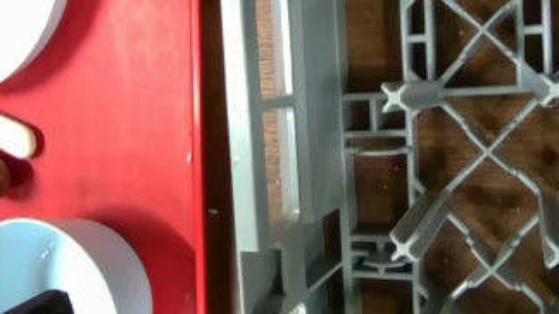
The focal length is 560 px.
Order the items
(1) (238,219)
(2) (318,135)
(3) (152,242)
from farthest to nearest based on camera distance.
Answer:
(3) (152,242)
(2) (318,135)
(1) (238,219)

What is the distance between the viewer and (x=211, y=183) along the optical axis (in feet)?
1.087

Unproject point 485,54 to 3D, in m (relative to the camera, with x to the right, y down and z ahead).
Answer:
(0.096, -0.048, 0.250)

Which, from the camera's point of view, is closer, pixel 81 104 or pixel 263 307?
pixel 263 307

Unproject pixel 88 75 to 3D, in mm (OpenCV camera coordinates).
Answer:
(-116, -51, 356)

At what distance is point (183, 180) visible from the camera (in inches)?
13.29

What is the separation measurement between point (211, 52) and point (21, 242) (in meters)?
0.165

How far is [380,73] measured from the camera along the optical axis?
10.95 inches

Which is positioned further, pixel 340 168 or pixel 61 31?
pixel 61 31

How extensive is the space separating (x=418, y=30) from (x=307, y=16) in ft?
0.186

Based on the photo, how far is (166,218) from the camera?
346 mm

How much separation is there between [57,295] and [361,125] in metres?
0.200

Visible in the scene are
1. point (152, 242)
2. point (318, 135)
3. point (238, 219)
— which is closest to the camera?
point (238, 219)

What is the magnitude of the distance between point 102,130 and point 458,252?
0.223m

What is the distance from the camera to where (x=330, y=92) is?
0.868ft

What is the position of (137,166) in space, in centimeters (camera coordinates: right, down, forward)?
(-8.4, 0.5, 35.0)

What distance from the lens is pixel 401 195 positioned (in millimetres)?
283

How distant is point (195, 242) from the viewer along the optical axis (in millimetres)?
321

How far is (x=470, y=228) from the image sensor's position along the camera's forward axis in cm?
25.7

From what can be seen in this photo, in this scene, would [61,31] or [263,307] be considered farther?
[61,31]

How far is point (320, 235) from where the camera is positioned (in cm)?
26.3

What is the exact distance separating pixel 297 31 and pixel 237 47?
44mm

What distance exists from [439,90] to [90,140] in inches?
8.81
